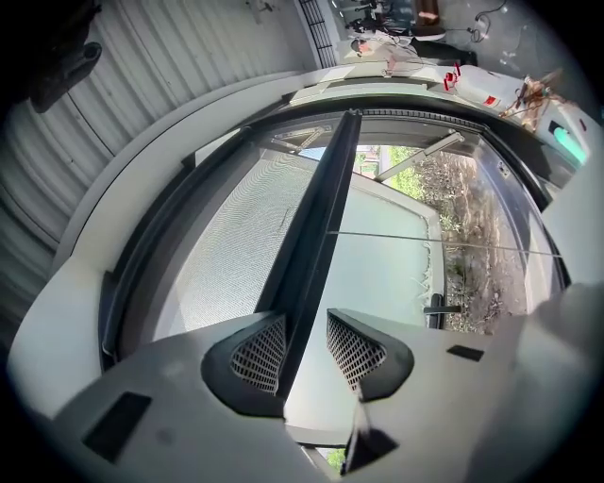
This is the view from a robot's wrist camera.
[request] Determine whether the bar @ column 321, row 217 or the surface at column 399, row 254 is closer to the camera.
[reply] the bar @ column 321, row 217
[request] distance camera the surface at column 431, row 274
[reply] 37.6 cm
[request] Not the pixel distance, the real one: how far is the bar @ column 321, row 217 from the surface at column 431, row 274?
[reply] 49.3 cm
